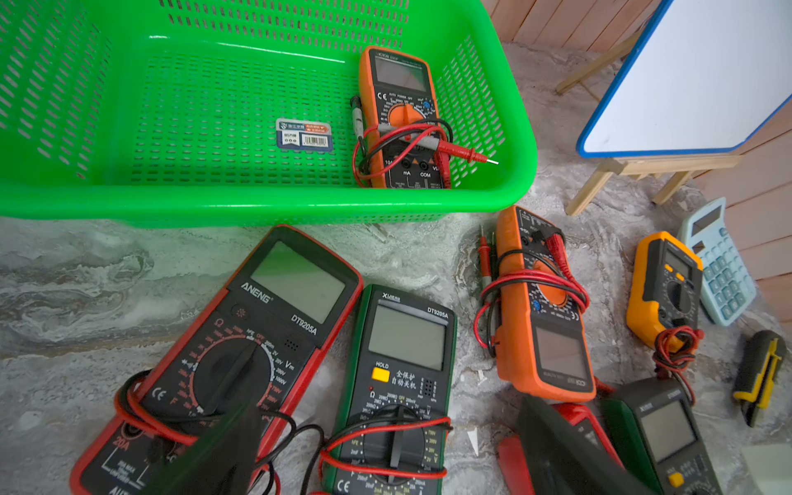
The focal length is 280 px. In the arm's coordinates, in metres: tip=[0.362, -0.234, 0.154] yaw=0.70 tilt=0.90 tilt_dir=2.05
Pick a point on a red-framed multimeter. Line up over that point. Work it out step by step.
Red-framed multimeter: at (251, 351)
Going straight down, the gripper lands at: (347, 394)
Offset right in the image ≈ -0.064 m
Offset up in the image ≈ 0.025 m
Image right, in the arm's axes = (cos(yaw), sin(yaw)) = (cos(0.70), sin(0.70)) = (0.765, 0.644)
Image up, in the arm's axes = (-sin(yaw), cos(yaw)) = (-0.644, 0.765)
Move = offset right × image right + offset up × image up = -0.064 × (0.765, 0.644) + 0.025 × (-0.644, 0.765) = (-0.065, -0.022) m
New position = tip + move = (0.362, -0.234) + (-0.065, -0.022) = (0.297, -0.256) m
Length of the move = √((-0.065)² + (-0.022)²) = 0.069 m
Lined up to begin with (within 0.02 m)? 0.069 ≥ 0.02, so no
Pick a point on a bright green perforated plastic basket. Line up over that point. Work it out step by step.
Bright green perforated plastic basket: at (147, 91)
Going straight down, the gripper lands at: (347, 394)
Offset right in the image ≈ -0.193 m
Offset up in the image ≈ 0.236 m
Image right, in the arm's axes = (cos(yaw), sin(yaw)) = (cos(0.70), sin(0.70)) = (0.765, 0.644)
Image up, in the arm's axes = (-sin(yaw), cos(yaw)) = (-0.644, 0.765)
Move = offset right × image right + offset up × image up = -0.193 × (0.765, 0.644) + 0.236 × (-0.644, 0.765) = (-0.300, 0.056) m
New position = tip + move = (0.362, -0.234) + (-0.300, 0.056) = (0.062, -0.178) m
Length of the move = √((-0.300)² + 0.056²) = 0.305 m
Lined up to begin with (within 0.02 m)? 0.305 ≥ 0.02, so no
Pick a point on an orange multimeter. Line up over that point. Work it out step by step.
Orange multimeter: at (397, 88)
Going straight down, the gripper lands at: (347, 394)
Offset right in the image ≈ 0.033 m
Offset up in the image ≈ 0.266 m
Image right, in the arm's axes = (cos(yaw), sin(yaw)) = (cos(0.70), sin(0.70)) = (0.765, 0.644)
Image up, in the arm's axes = (-sin(yaw), cos(yaw)) = (-0.644, 0.765)
Move = offset right × image right + offset up × image up = 0.033 × (0.765, 0.644) + 0.266 × (-0.644, 0.765) = (-0.146, 0.225) m
New position = tip + move = (0.362, -0.234) + (-0.146, 0.225) = (0.216, -0.009) m
Length of the move = √((-0.146)² + 0.225²) = 0.268 m
Lined up to begin with (within 0.02 m)? 0.268 ≥ 0.02, so no
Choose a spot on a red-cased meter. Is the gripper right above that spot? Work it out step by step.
Red-cased meter: at (576, 413)
Going straight down, the gripper lands at: (347, 394)
Offset right in the image ≈ 0.181 m
Offset up in the image ≈ -0.015 m
Image right, in the arm's axes = (cos(yaw), sin(yaw)) = (cos(0.70), sin(0.70)) = (0.765, 0.644)
Image up, in the arm's axes = (-sin(yaw), cos(yaw)) = (-0.644, 0.765)
Move = offset right × image right + offset up × image up = 0.181 × (0.765, 0.644) + (-0.015) × (-0.644, 0.765) = (0.148, 0.105) m
New position = tip + move = (0.362, -0.234) + (0.148, 0.105) = (0.510, -0.129) m
Length of the move = √(0.148² + 0.105²) = 0.181 m
Lined up (within 0.02 m)? 0.181 ≥ 0.02, so no
